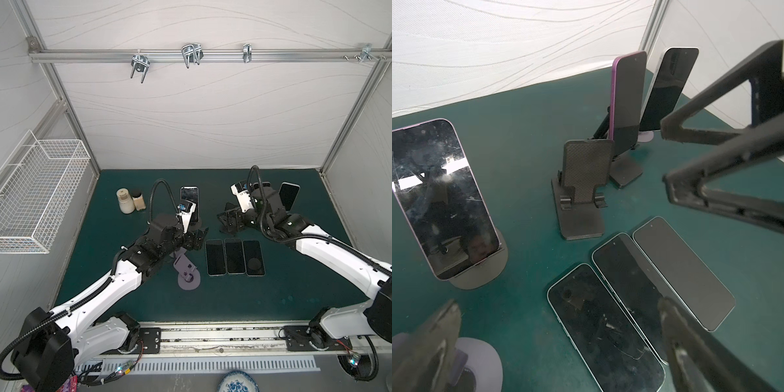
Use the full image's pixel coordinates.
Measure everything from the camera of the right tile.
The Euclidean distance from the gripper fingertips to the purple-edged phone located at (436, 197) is 0.180 m.
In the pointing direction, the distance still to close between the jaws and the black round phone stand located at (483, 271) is 0.152 m.
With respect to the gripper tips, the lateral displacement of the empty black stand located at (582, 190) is 0.039 m to the right.
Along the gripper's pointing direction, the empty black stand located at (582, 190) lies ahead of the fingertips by 0.220 m.
